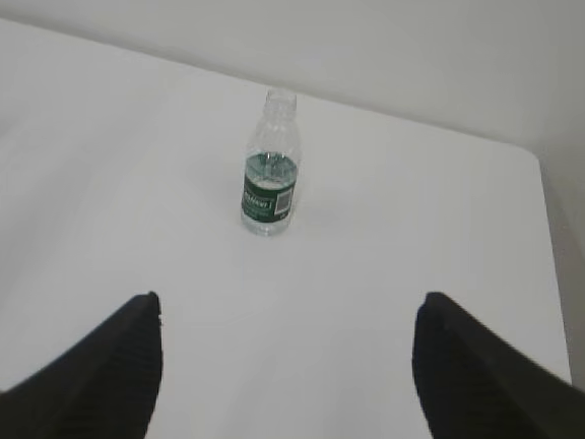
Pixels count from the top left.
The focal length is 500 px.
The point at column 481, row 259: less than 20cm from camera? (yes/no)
No.
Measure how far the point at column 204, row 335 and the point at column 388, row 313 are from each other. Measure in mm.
165mm.
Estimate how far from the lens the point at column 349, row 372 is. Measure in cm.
41.5cm.
